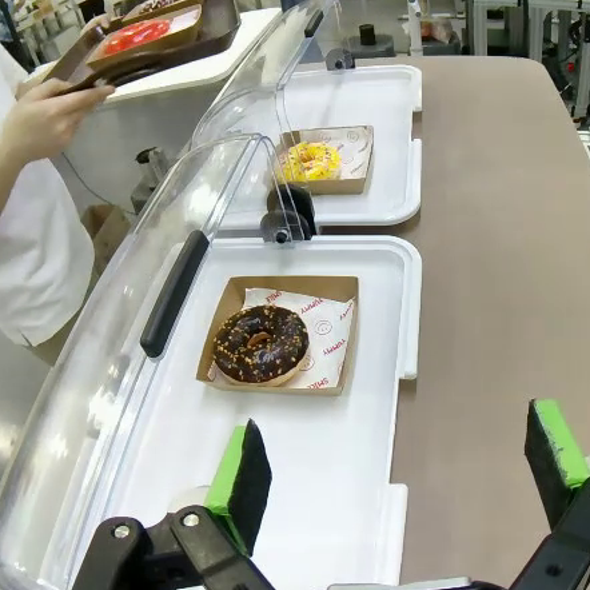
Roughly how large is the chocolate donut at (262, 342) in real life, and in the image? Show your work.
Real size ≈ 9.0 cm
Edge pixels: (214, 345), (307, 345)
Apparent size = 307 - 214 = 93 px
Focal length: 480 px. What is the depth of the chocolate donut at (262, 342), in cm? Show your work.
Depth = focal length * real size / apparent size = 480 * 9.0 / 93 = 46.5 cm
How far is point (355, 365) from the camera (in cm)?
45.7
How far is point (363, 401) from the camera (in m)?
0.429
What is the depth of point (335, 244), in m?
0.544
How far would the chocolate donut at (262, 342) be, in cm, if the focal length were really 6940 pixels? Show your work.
Depth = focal length * real size / apparent size = 6940 * 9.0 / 93 = 671.6 cm
